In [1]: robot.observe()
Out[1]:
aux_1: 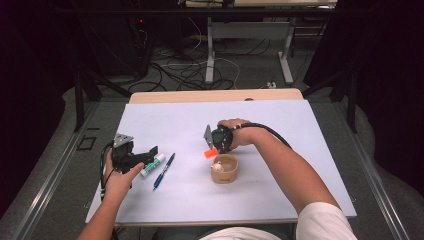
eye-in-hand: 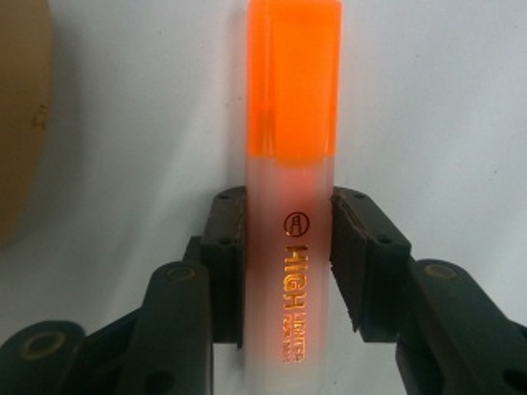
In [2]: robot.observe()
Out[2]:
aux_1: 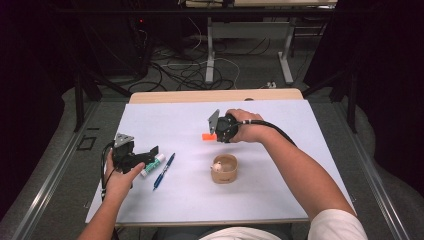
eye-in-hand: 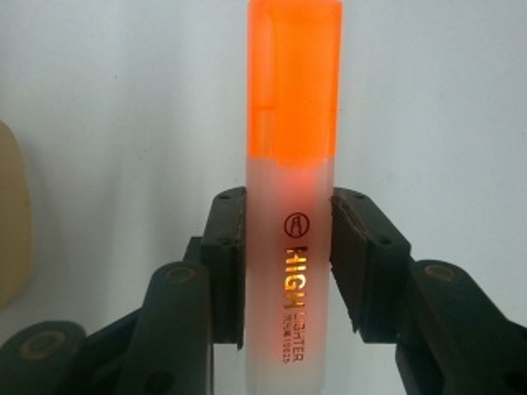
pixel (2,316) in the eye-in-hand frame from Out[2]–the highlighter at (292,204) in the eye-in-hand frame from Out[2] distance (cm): 12.6
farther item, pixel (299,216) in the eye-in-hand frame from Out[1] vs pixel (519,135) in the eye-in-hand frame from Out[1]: pixel (519,135) in the eye-in-hand frame from Out[1]
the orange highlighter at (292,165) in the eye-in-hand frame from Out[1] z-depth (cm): 7.9
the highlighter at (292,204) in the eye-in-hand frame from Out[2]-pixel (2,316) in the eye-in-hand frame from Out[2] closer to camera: highlighter at (292,204) in the eye-in-hand frame from Out[2]
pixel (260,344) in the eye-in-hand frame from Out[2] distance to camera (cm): 8.7
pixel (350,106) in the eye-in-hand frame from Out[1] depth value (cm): 10.6
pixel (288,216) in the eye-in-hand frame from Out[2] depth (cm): 8.1
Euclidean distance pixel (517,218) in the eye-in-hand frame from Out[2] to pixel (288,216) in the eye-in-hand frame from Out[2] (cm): 22.9
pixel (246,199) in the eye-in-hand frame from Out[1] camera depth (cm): 8.6
